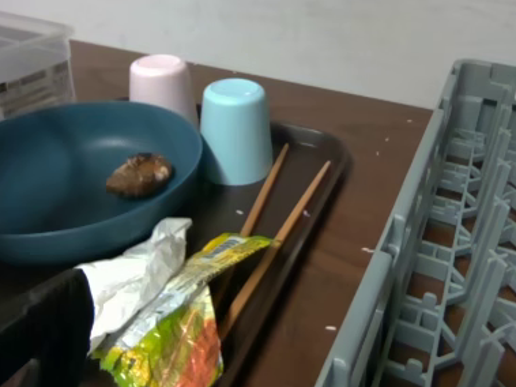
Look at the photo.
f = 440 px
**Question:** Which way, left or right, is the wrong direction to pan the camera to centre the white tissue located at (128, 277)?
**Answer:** right

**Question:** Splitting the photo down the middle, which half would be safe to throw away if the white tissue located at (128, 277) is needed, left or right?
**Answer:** right

